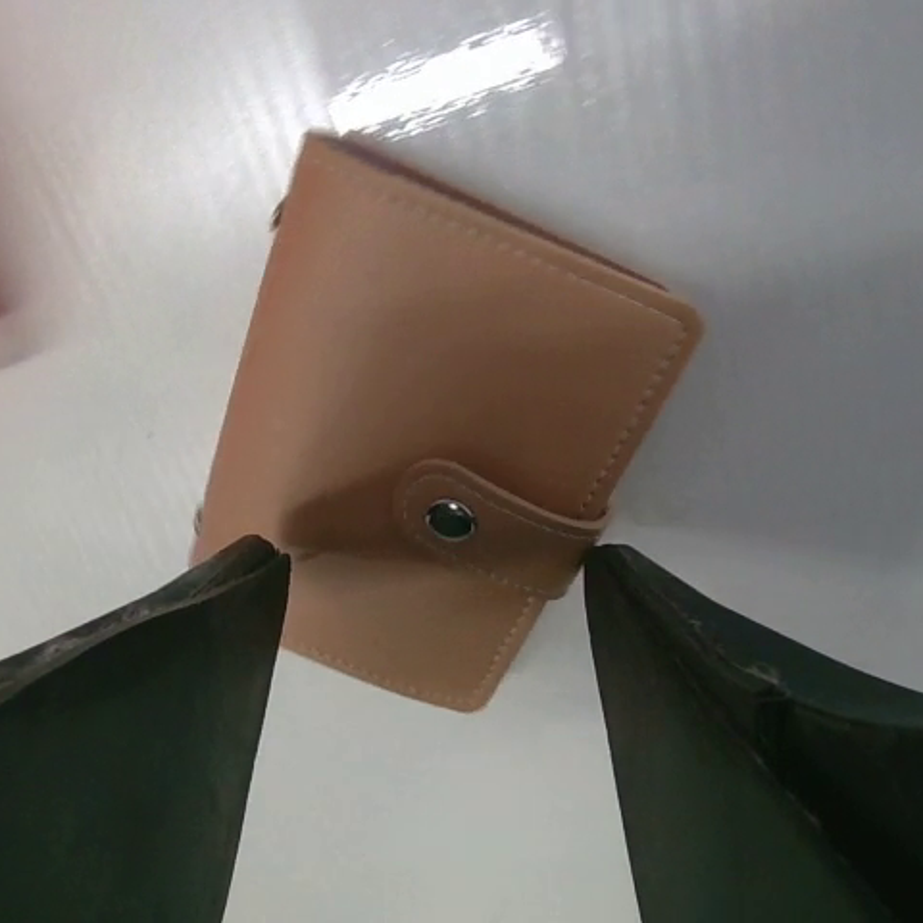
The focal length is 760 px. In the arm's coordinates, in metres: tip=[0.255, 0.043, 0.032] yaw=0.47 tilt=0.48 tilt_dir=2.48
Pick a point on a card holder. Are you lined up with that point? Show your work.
Card holder: pixel (431, 443)
Going straight down, the gripper lands at: (439, 547)
Error right in the image ≈ -0.002 m
Error up in the image ≈ 0.021 m
Image right, in the arm's axes = (cos(yaw), sin(yaw)) = (cos(0.47), sin(0.47)) = (0.892, 0.453)
Image up, in the arm's axes = (-sin(yaw), cos(yaw)) = (-0.453, 0.892)
Move = error right * image right + error up * image up = -0.002 * (0.892, 0.453) + 0.021 * (-0.453, 0.892) = (-0.011, 0.018) m
Target = tip + move = (0.255, 0.043) + (-0.011, 0.018) = (0.244, 0.061) m
Distance to move = sqrt((-0.011)^2 + 0.018^2) = 0.021 m
Lined up (within 0.02 m)? 0.021 >= 0.02, so no
